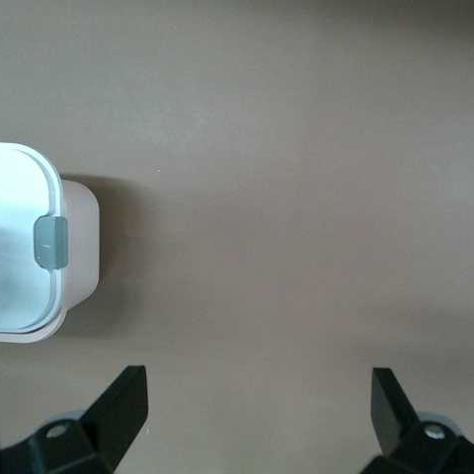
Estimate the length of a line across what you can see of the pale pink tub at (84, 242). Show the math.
Real span ≈ 23.2 cm
Opposite edges: (34, 150), (34, 341)
Apparent span = 341 − 150 = 191 px
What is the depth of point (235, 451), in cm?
64.8
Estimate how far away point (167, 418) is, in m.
0.645
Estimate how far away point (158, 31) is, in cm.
55.6
